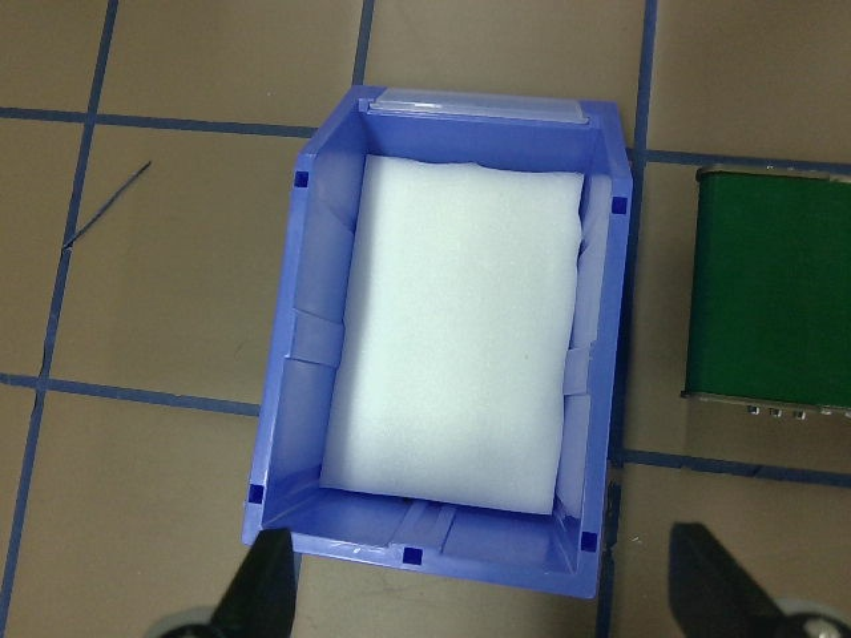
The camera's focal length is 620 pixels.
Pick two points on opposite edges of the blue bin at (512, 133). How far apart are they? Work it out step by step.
Physical size ~ 19.9 cm
Opposite edges: (276, 315), (615, 352)
Apparent size = sqrt((615 - 276)**2 + (352 - 315)**2) = 341 px
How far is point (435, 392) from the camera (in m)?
0.460
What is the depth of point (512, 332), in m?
0.461
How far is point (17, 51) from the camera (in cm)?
57.4
